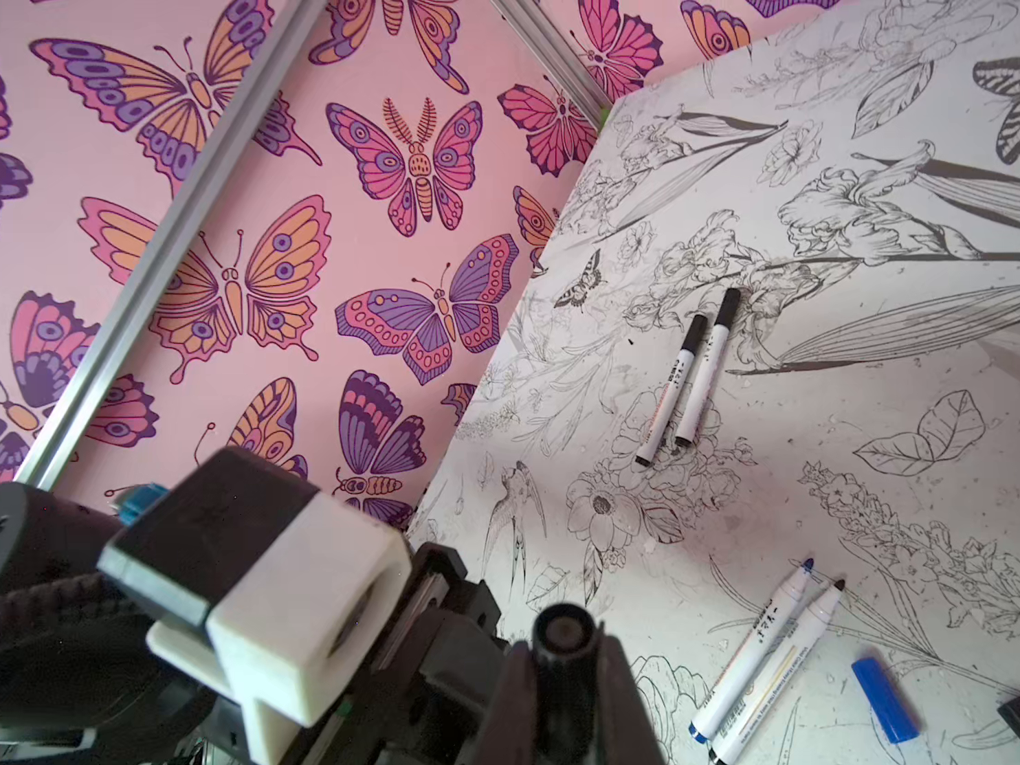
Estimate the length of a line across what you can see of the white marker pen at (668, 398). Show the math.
True size: about 13.7 cm
Edge pixels: (641, 465), (703, 315)
Apparent size = sqrt((703 - 641)^2 + (465 - 315)^2) = 162 px
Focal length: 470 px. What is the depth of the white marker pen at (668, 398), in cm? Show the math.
Distance from the camera = focal length * true size / apparent size = 470 * 13.7 / 162 = 39.7 cm
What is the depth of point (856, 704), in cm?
24.8
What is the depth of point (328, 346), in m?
0.637
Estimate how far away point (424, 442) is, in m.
0.742
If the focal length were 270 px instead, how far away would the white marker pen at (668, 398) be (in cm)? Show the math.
Distance from the camera = focal length * true size / apparent size = 270 * 13.7 / 162 = 22.8 cm
